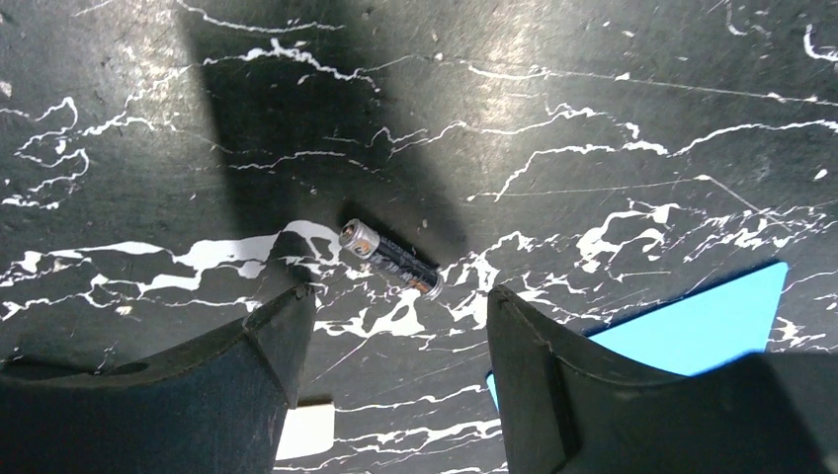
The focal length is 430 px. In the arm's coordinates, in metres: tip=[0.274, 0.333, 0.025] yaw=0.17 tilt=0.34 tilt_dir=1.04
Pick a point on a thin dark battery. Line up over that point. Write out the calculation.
Thin dark battery: pixel (374, 247)
Spot straight below the gripper: (393, 280)
Gap right in the image ~ -0.006 m
Gap up in the image ~ 0.017 m
Image right, in the arm's axes = (cos(yaw), sin(yaw)) = (cos(0.17), sin(0.17)) = (0.986, 0.169)
Image up, in the arm's axes = (-sin(yaw), cos(yaw)) = (-0.169, 0.986)
Move = gap right * image right + gap up * image up = -0.006 * (0.986, 0.169) + 0.017 * (-0.169, 0.986) = (-0.009, 0.016) m
New position = tip + move = (0.274, 0.333) + (-0.009, 0.016) = (0.265, 0.349) m
Distance to move = sqrt((-0.009)**2 + 0.016**2) = 0.018 m
Lined up before the move (within 0.02 m)? 0.018 < 0.02, so yes
